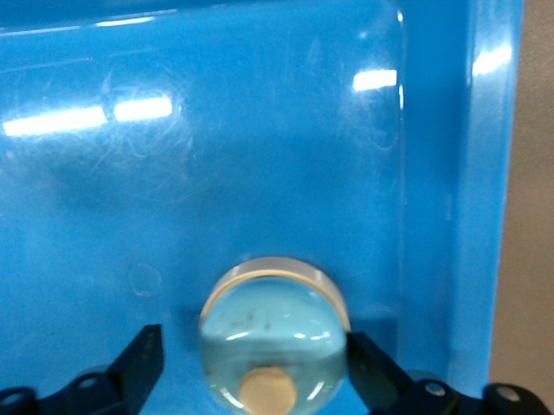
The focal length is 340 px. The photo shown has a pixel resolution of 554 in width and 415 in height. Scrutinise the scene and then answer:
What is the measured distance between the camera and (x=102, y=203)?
0.145 meters

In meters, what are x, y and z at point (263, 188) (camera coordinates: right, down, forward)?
(-0.006, -0.008, 0.137)

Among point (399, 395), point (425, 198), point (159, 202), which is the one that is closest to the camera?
point (399, 395)

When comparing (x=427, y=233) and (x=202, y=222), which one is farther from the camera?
(x=202, y=222)

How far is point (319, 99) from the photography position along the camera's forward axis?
0.416 ft

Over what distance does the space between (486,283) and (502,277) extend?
0.042 m

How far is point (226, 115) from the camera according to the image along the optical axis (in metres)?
0.131

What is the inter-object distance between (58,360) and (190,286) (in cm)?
8.4

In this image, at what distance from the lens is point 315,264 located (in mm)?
143

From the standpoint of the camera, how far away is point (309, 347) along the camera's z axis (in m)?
0.116

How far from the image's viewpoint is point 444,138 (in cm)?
10.6

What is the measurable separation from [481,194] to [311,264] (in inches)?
2.75

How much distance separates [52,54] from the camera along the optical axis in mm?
131

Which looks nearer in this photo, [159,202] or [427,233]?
[427,233]

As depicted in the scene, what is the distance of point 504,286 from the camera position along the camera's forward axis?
0.141 metres

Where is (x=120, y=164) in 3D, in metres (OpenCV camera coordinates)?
(-0.066, -0.019, 0.140)

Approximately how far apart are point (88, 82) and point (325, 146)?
98 millimetres
